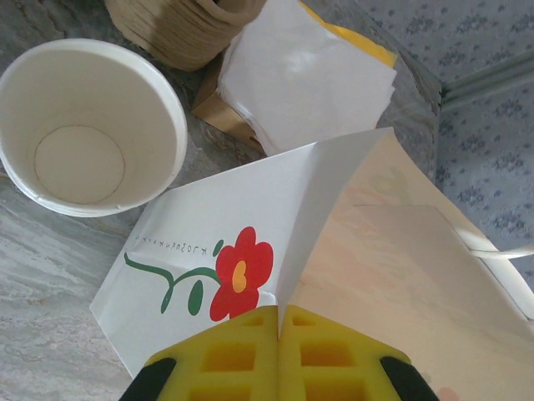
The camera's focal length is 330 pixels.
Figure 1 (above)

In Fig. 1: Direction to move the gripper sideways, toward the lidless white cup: left.
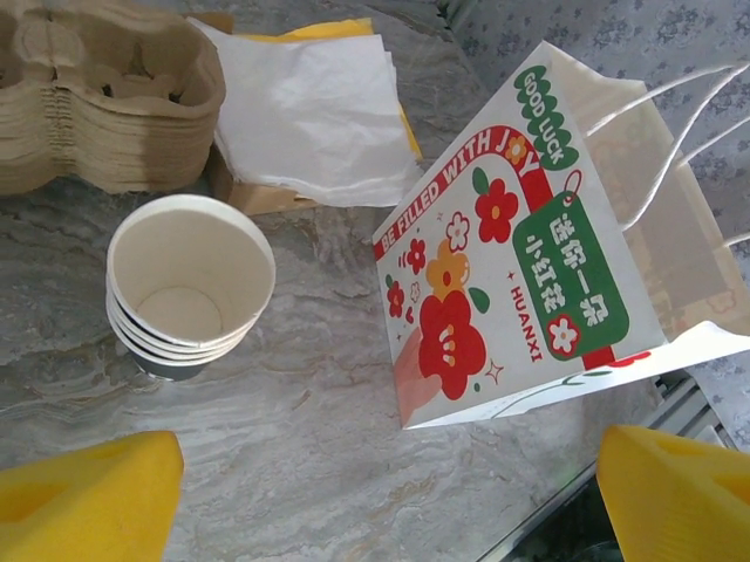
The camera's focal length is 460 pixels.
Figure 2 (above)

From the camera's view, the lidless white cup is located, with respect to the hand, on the left.
